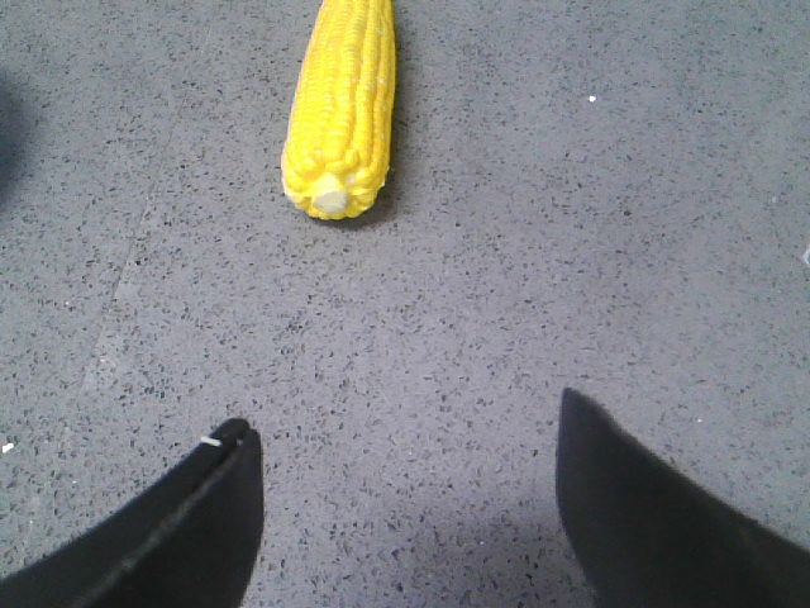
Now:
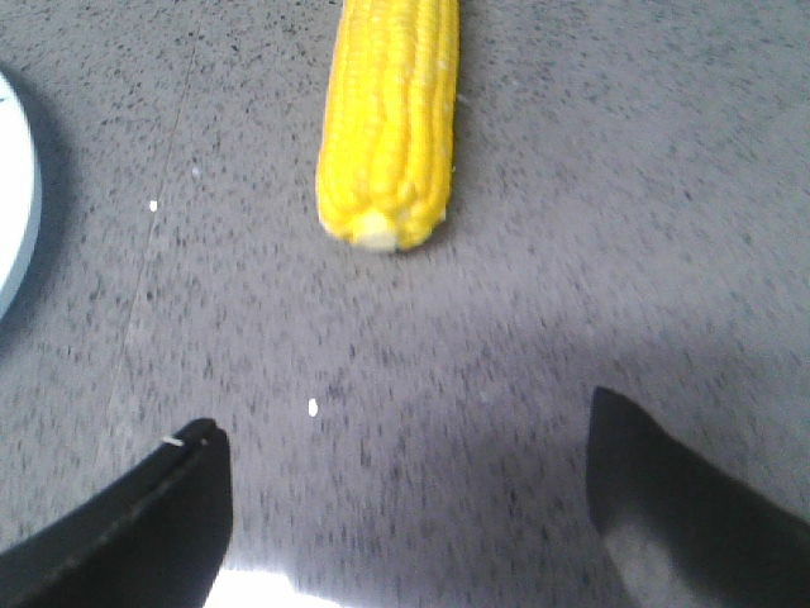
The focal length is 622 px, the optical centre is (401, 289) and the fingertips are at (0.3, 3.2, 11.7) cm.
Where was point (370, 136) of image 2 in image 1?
[324, 117]
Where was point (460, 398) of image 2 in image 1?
[399, 328]
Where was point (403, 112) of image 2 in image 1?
[350, 104]
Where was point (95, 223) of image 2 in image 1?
[95, 211]
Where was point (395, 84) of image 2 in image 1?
[344, 86]
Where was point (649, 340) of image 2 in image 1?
[553, 284]
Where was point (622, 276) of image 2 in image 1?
[529, 240]
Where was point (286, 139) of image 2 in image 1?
[259, 152]
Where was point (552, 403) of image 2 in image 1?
[475, 329]
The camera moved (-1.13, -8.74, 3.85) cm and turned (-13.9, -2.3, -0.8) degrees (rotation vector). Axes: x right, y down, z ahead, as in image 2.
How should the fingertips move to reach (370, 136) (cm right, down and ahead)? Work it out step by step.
Same point in image 1: (324, 117)
Lens distortion: small
With the camera's turn undone = (324, 117) rotated by (13.9, 2.3, 0.8) degrees = (346, -61)
Parallax in y = -61 − 136 = -197 px
Pixels from centre = -61 − 289 = -350 px
Depth = (focal length × move down − pixels from centre × move ahead) / parallax = (622 × (-8.74) − (-350) × 3.85) / (-197) = (-5436.28 − (-1347.5)) / (-197) = -4088.78 / (-197) = 20.8 cm
Right of the camera = (x − centre x) × depth / focal length = (370 − 401) × 20.8 / 622 = -1.0 cm
Down from the camera = (y − centre y) × depth / focal length = (136 − 289) × 20.8 / 622 = -5.1 cm
Offset = (right, down, depth) − fingertips = (-1.0, -5.1, 20.8) − (0.3, 3.2, 11.7) = (-1.3, -8.3, 9.1) cm
Is that point where the fingertips would close? no
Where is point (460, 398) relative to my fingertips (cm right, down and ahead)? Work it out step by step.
Same point in image 1: (399, 328)
Lens distortion: small
With the camera's turn undone = (399, 328) rotated by (13.9, 2.3, 0.8) degrees = (425, 176)
Parallax in y = 176 − 398 = -222 px
Pixels from centre = 176 − 289 = -113 px
Depth = (focal length × move down − pixels from centre × move ahead) / parallax = (622 × (-8.74) − (-113) × 3.85) / (-222) = (-5436.28 − (-435.05)) / (-222) = -5001.23 / (-222) = 22.5 cm
Right of the camera = (x − centre x) × depth / focal length = (460 − 401) × 22.5 / 622 = 2.1 cm
Down from the camera = (y − centre y) × depth / focal length = (398 − 289) × 22.5 / 622 = 3.9 cm
Offset = (right, down, depth) − fingertips = (2.1, 3.9, 22.5) − (0.3, 3.2, 11.7) = (1.8, 0.7, 10.8) cm
Is that point where the fingertips would close? no
